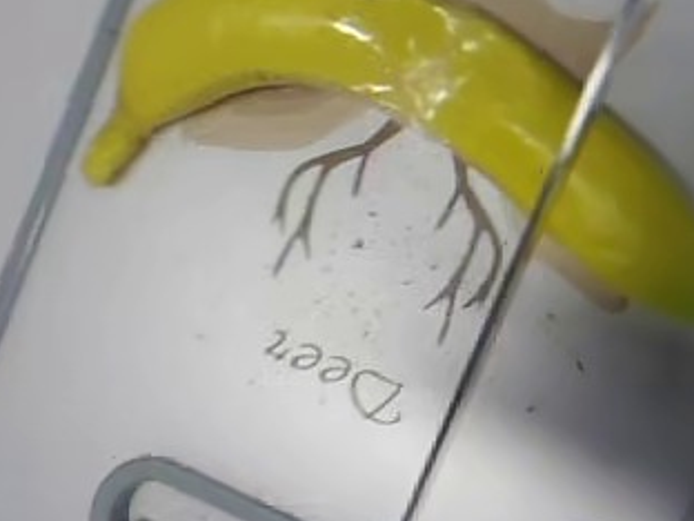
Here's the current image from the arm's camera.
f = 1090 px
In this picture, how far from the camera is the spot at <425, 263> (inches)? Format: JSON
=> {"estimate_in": 12}
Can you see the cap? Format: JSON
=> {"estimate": false}
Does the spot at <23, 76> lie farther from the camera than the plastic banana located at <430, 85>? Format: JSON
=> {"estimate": true}
